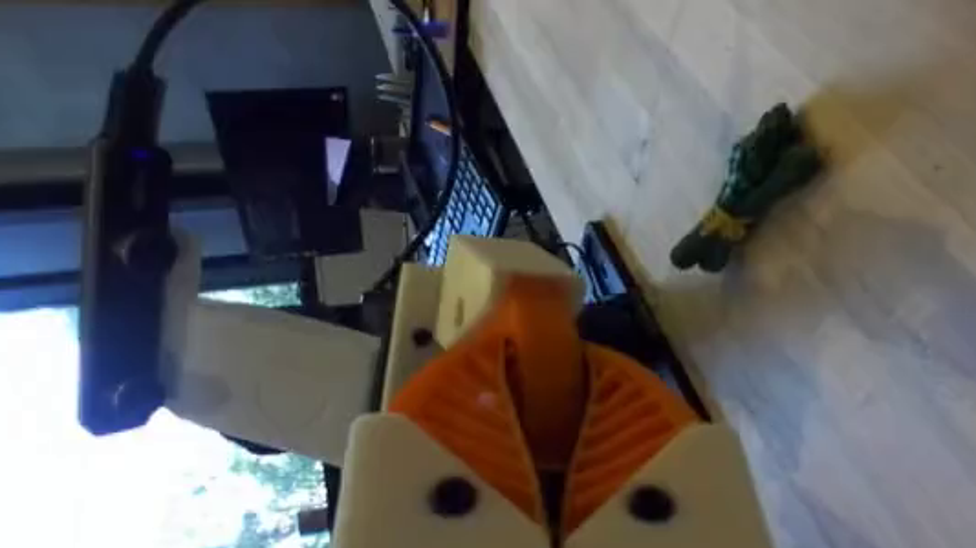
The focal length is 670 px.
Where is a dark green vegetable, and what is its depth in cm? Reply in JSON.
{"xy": [744, 184], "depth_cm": 30.5}
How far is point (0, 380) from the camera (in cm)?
254.7
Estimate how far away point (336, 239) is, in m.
2.176
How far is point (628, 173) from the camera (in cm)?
46.5
